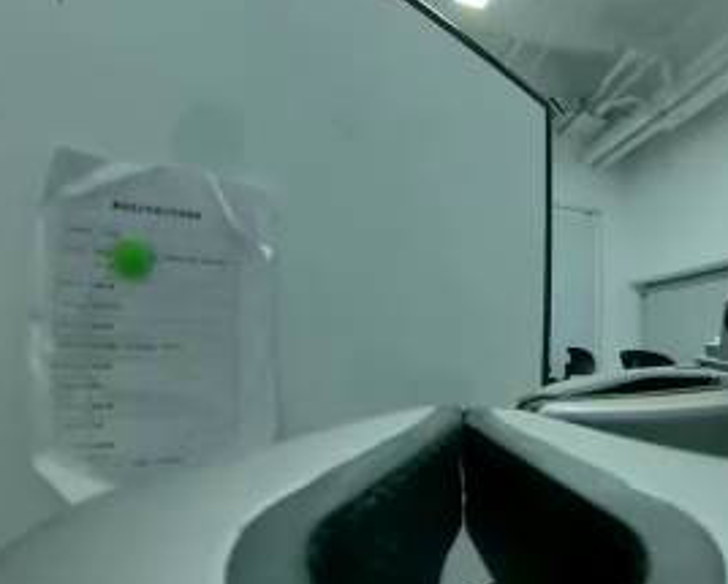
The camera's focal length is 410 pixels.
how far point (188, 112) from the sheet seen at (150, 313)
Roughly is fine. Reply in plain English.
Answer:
About 18 cm apart.
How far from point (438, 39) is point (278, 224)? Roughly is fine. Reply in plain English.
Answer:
Approximately 39 cm.
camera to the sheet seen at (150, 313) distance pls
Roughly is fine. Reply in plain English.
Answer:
It's roughly 35 cm from the lens.
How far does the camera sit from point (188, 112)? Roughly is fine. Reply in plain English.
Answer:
Somewhere near 36 cm.
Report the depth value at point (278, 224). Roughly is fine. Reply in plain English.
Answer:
It's 41 cm away.
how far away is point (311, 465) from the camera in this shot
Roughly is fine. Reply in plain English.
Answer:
I'd estimate 9 cm.
